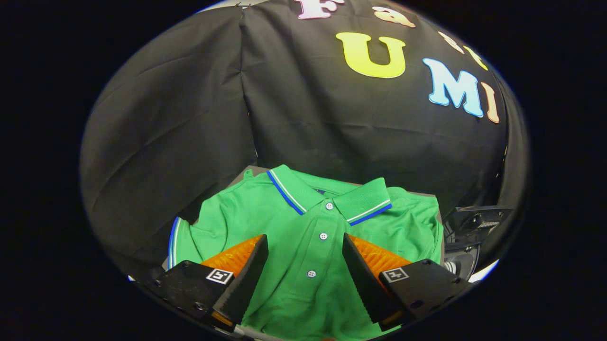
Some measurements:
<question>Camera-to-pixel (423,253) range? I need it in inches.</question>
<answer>5.2 in.</answer>
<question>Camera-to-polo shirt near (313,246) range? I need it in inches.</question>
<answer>6.3 in.</answer>
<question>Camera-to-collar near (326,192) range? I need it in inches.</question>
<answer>9.5 in.</answer>
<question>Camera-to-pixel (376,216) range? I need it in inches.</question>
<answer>7.6 in.</answer>
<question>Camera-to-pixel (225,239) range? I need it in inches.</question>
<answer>6.7 in.</answer>
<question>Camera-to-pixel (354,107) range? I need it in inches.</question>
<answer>24.5 in.</answer>
